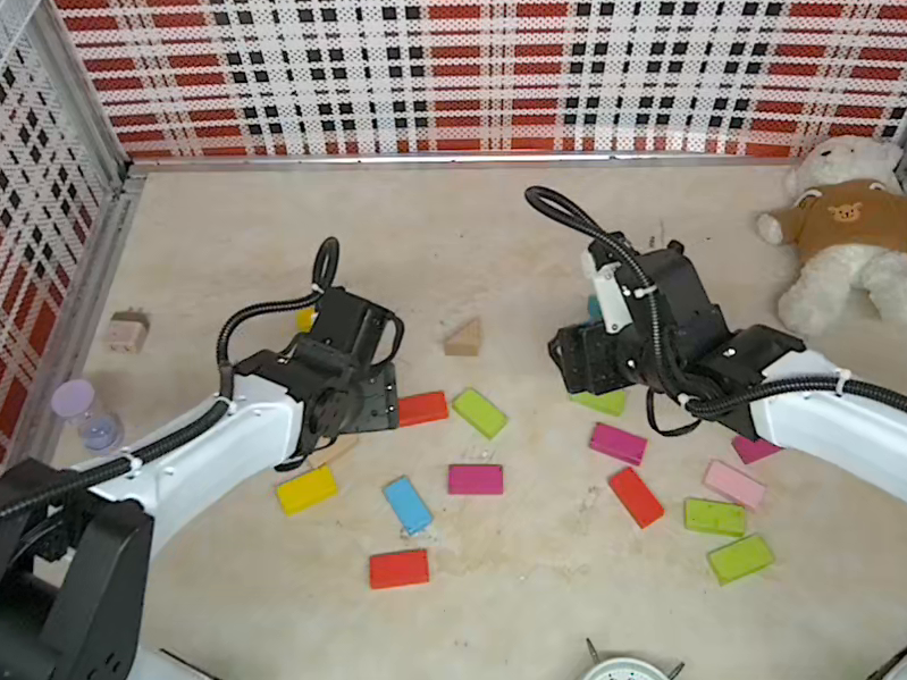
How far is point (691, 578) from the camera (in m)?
0.858
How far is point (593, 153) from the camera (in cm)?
129.1
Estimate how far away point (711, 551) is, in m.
0.868
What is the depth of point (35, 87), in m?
1.079
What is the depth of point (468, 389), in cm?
99.3
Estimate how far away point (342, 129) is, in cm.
126.4
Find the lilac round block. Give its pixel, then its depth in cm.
(66, 396), 89.2 cm
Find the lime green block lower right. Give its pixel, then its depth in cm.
(720, 518), 88.3 cm
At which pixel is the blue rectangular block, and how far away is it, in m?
(411, 509), 0.903 m
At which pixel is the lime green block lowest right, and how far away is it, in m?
(740, 556), 0.866 m
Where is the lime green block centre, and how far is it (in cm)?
(470, 404), 97.4 cm
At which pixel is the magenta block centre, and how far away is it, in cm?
(461, 479), 91.9 cm
